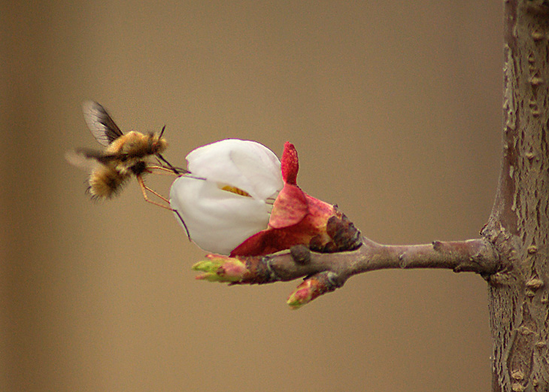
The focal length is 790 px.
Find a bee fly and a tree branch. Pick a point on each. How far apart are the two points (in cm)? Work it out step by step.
Bee fly: at (120, 155), depth: about 10.6 cm
Tree branch: at (347, 264), depth: about 9.1 cm
Difference in the image plane: about 3.2 cm
Depth difference = 10.6 - 9.1 = 1.5 cm
Total distance = sqrt(difference in the image plane^2 + depth difference^2) = sqrt(3.2^2 + 1.5^2) = 3.5 cm
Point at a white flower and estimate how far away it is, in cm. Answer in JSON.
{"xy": [227, 193], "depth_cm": 9.4}
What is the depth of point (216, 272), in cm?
8.6
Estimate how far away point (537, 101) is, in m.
0.09
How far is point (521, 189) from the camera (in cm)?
9.3
